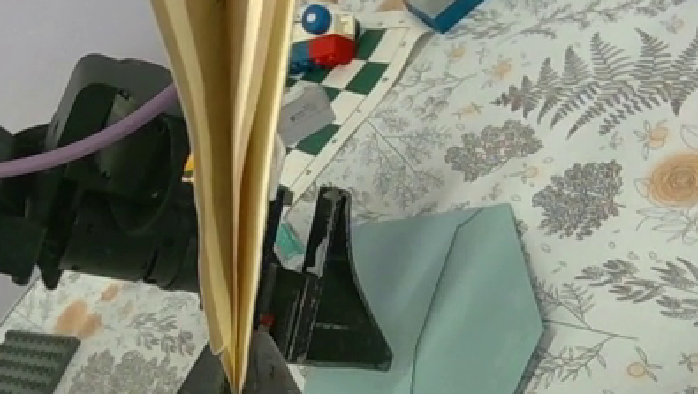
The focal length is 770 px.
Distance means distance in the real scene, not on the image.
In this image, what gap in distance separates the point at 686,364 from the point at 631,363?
26mm

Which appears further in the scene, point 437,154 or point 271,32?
point 437,154

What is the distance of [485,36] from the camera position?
0.679 m

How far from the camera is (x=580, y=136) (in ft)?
1.797

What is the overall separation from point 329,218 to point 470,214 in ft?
0.516

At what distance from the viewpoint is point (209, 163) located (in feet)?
0.355

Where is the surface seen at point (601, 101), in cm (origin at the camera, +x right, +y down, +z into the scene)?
(17.1, -6.4, 55.9)

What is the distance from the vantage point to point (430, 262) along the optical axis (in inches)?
21.42

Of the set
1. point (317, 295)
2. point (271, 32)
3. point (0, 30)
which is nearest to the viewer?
point (271, 32)

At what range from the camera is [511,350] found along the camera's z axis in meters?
0.464

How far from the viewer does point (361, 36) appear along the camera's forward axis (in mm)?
778

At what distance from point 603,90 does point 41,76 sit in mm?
635

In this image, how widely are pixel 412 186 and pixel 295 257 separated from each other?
174 mm

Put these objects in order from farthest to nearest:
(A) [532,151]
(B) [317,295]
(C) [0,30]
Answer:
(C) [0,30] > (A) [532,151] > (B) [317,295]

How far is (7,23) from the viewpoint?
85.1cm

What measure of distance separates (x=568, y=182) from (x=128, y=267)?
294 mm

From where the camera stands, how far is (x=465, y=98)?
0.639 metres

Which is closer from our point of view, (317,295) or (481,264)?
(317,295)

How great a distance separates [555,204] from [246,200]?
17.24 inches

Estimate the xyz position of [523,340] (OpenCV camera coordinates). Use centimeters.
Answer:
(10.2, 8.5, 46.4)

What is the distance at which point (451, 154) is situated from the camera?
604 millimetres

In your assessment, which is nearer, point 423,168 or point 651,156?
point 651,156

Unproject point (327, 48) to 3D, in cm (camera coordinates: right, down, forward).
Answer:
(-2.3, -14.1, 75.1)
